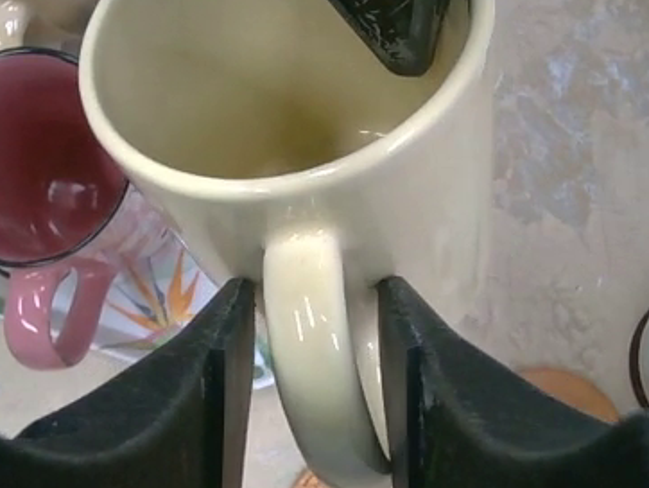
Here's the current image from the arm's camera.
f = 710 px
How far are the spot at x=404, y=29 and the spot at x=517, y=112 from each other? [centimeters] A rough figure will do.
27 cm
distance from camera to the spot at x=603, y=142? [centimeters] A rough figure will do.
40 cm
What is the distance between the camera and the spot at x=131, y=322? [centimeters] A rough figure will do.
39 cm
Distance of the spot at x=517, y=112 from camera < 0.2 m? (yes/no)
no
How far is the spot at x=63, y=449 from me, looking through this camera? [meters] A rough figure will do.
0.04 m
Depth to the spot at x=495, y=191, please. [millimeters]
397 mm
